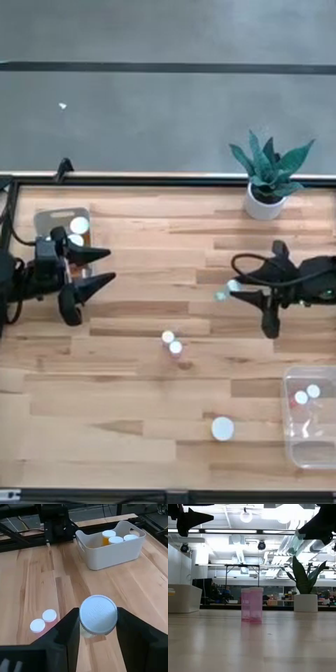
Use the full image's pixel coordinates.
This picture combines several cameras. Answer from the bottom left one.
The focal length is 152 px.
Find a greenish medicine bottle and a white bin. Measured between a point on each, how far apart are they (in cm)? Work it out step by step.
Greenish medicine bottle: at (97, 616), depth ≈ 10.2 cm
White bin: at (110, 543), depth ≈ 45.1 cm
Difference across the image ≈ 16.6 cm
Depth difference = 45.1 − 10.2 = 34.9 cm
Total distance = √(difference across the image² + depth difference²) = √(16.6² + 34.9²) = 38.6 cm
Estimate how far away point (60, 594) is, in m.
0.407
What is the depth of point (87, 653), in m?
0.290
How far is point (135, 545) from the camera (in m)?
0.445
